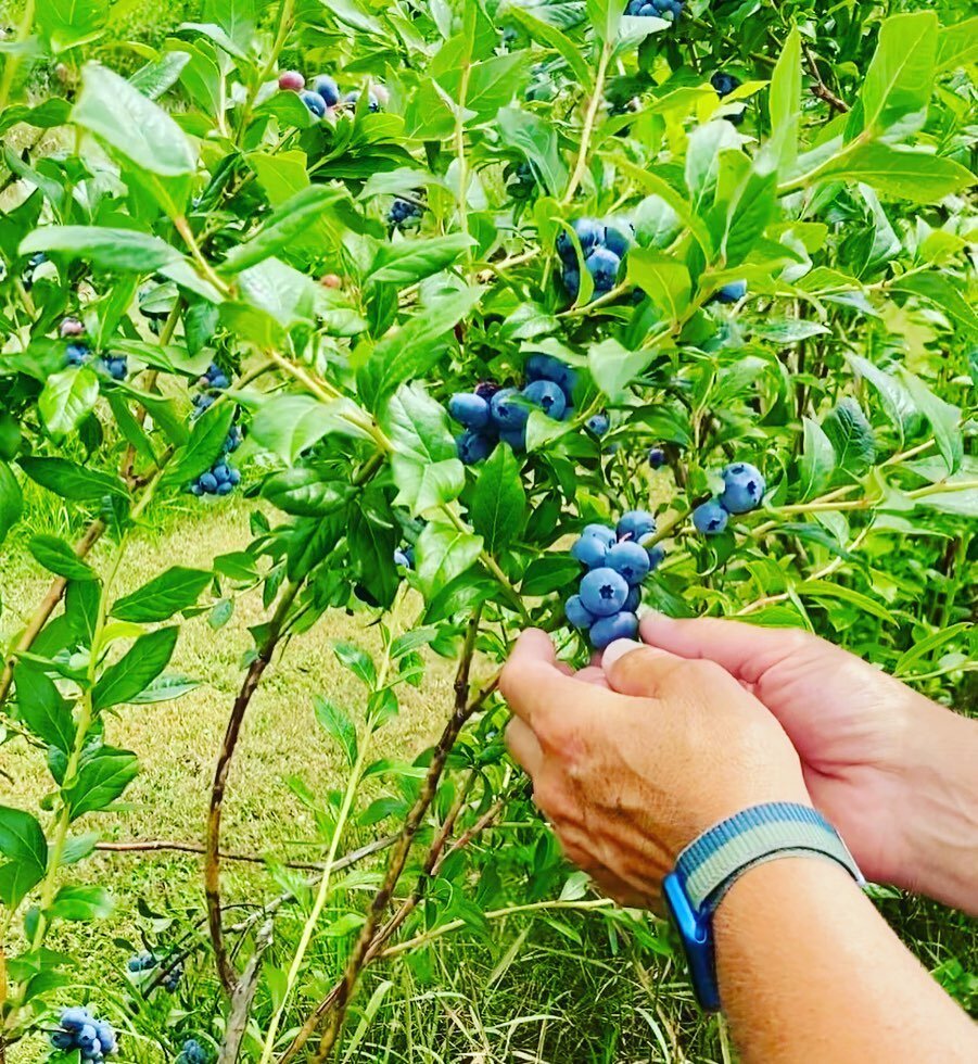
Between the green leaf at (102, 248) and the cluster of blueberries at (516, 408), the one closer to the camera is the green leaf.
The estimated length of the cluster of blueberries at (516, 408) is 0.05 metres.
